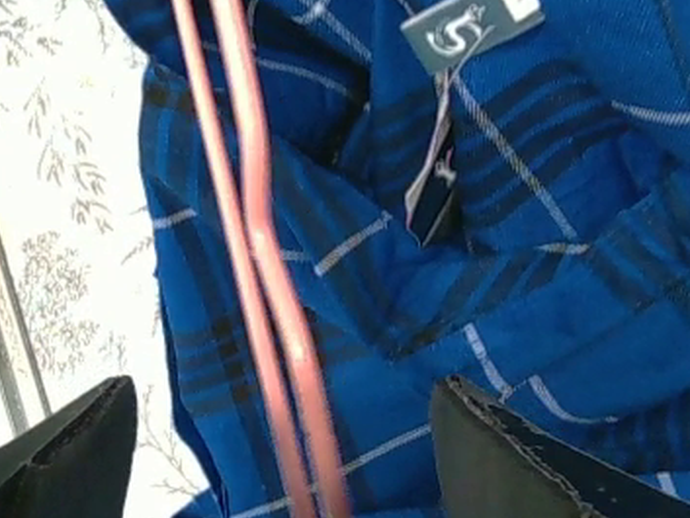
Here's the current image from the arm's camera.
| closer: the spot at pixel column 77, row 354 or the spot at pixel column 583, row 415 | The spot at pixel column 583, row 415. |
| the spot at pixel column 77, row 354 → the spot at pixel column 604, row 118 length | 27.9 cm. |
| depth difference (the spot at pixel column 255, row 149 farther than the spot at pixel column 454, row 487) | 3.1 cm. |
